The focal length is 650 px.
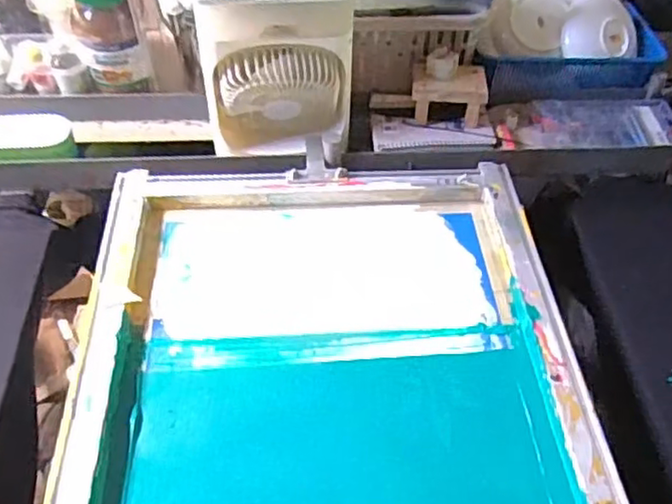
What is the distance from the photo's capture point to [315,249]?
876 millimetres

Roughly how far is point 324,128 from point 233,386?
1.440 ft

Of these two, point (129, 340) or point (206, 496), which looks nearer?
point (206, 496)

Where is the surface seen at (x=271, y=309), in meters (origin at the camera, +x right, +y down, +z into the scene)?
(-0.078, 0.073, 0.803)

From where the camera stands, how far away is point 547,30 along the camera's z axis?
1080 mm

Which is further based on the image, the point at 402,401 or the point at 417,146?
the point at 417,146

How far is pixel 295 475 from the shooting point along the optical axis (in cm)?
63.4

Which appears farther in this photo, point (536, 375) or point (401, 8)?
point (401, 8)

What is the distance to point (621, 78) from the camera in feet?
3.525

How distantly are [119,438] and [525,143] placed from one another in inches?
27.54

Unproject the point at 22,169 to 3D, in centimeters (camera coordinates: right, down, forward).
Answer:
(-44.5, -11.3, 98.0)

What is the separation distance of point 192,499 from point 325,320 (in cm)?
26.8

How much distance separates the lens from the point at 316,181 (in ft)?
3.036

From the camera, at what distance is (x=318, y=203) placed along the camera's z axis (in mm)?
921

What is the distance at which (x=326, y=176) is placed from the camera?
92.9 cm

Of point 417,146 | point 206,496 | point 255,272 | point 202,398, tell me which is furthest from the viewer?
point 417,146

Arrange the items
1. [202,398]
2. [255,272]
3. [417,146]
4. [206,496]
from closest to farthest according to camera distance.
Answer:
[206,496]
[202,398]
[255,272]
[417,146]

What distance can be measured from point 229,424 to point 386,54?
62.2 centimetres

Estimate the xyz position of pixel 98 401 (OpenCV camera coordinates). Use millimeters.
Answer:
(-237, 153, 660)

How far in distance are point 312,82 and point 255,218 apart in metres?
0.206

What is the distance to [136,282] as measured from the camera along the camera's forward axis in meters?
0.803

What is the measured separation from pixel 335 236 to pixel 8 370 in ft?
1.381

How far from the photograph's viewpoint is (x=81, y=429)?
0.636m
